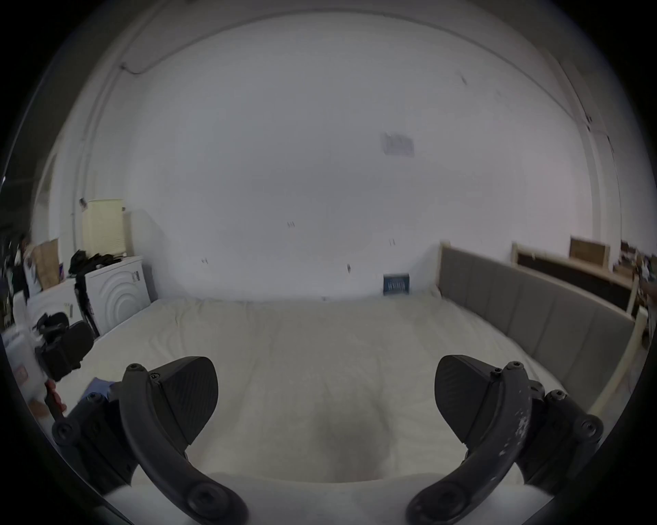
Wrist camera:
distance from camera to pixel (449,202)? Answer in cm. It's about 109.6 centimeters away.
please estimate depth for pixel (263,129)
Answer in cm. Pixel (263,129) sits about 100.4 centimeters away.
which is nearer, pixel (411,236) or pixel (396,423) Pixel (396,423) is the nearer one.
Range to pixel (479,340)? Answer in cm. Close to 55.1 centimeters.
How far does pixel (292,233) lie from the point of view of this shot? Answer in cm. 113.9 centimeters.
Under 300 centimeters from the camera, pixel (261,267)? yes
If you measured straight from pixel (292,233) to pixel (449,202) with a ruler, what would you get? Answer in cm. Close to 104.4 centimeters.
